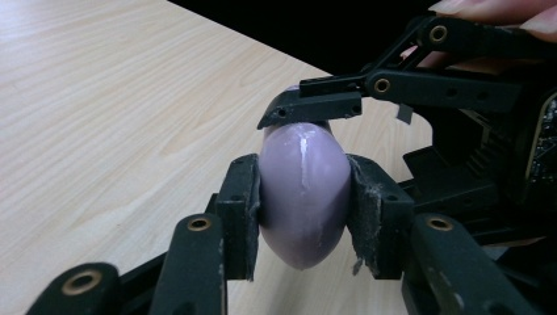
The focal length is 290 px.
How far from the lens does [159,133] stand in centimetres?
27.5

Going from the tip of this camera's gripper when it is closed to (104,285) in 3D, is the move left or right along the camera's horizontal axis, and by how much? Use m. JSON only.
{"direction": "left", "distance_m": 0.041}

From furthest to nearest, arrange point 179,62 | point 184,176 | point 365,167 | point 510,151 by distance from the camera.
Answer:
point 179,62, point 184,176, point 510,151, point 365,167

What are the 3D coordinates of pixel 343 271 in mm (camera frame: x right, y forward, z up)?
(51, 223, -89)

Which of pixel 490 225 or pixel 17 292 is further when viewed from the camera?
pixel 17 292

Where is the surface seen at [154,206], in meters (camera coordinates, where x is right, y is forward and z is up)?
(-0.096, 0.220, -0.038)

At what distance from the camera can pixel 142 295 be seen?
0.06 metres

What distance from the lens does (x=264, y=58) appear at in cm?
43.6

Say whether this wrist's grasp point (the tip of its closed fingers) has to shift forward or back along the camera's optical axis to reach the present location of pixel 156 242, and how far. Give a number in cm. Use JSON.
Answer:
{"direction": "forward", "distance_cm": 8.8}

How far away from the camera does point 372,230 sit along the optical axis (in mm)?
74

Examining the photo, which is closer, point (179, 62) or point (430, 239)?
point (430, 239)

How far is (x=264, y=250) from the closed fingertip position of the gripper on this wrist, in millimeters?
124

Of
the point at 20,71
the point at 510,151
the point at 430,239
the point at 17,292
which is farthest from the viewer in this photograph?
the point at 20,71

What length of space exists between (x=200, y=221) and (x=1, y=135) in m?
0.26

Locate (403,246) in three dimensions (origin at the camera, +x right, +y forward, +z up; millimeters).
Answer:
(31, 71, -22)

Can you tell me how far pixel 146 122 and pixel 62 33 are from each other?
192mm

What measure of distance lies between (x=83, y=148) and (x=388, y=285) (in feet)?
0.90

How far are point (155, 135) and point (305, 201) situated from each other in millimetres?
232

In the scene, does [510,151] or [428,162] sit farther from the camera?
[428,162]

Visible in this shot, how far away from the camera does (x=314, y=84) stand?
0.387 feet

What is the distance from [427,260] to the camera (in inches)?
2.29

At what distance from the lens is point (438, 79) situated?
3.90 inches

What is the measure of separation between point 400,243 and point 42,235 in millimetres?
220

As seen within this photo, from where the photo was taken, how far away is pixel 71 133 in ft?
0.81

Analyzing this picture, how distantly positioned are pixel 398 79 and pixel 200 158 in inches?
8.01

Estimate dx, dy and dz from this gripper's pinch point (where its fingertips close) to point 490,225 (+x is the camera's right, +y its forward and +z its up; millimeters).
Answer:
(81, 7, -21)

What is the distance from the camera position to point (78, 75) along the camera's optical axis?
11.93 inches
